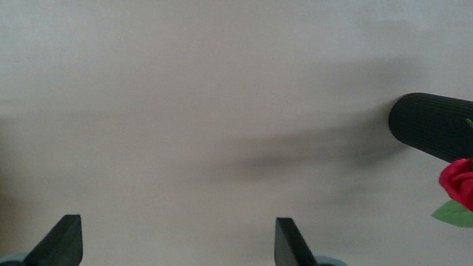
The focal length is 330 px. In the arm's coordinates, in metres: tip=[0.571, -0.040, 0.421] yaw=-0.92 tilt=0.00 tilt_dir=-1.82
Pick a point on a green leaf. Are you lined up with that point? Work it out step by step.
Green leaf: at (453, 212)
Going straight down, the gripper lands at: (193, 109)
Error right in the image ~ 0.339 m
Error up in the image ~ -0.116 m
Image right, in the arm's axes = (cos(yaw), sin(yaw)) = (cos(-0.92), sin(-0.92)) = (0.606, -0.796)
Image up, in the arm's axes = (-sin(yaw), cos(yaw)) = (0.796, 0.606)
Move = error right * image right + error up * image up = 0.339 * (0.606, -0.796) + (-0.116) * (0.796, 0.606) = (0.113, -0.340) m
Target = tip + move = (0.571, -0.040) + (0.113, -0.340) = (0.684, -0.380) m
Distance to move = sqrt(0.113**2 + (-0.340)**2) = 0.358 m
Lined up (within 0.02 m)? 0.358 >= 0.02, so no
